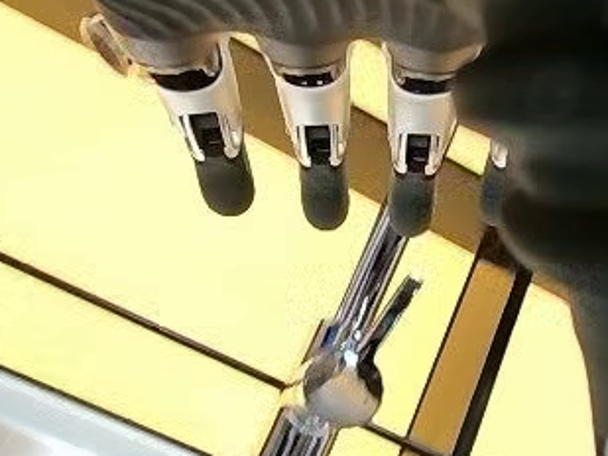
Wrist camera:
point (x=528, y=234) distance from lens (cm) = 6.3
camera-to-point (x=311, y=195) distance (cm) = 20.6
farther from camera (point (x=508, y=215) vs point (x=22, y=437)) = point (x=22, y=437)
